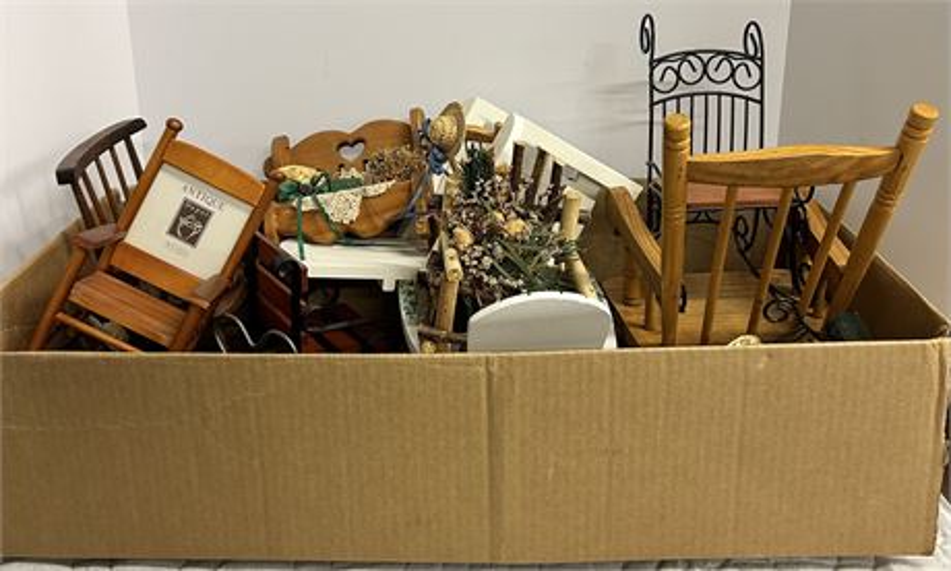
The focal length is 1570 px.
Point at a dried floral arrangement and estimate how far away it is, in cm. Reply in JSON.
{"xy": [501, 234], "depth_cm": 127.9}
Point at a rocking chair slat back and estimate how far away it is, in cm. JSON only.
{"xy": [104, 191], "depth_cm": 144.7}
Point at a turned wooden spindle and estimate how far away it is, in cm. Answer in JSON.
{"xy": [672, 220], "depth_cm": 118.3}
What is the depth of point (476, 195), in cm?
132.7
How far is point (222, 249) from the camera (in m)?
1.299
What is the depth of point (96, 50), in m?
1.486
